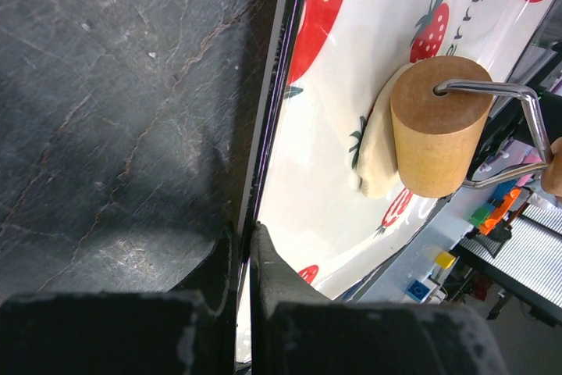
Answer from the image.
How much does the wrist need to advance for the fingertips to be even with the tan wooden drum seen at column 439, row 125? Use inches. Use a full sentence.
The remaining forward travel before the fingers are even with the tan wooden drum seen at column 439, row 125 is 1.5 inches.
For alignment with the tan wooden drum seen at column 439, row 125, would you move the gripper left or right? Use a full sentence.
The lateral correction needed for the tan wooden drum seen at column 439, row 125 is to the right.
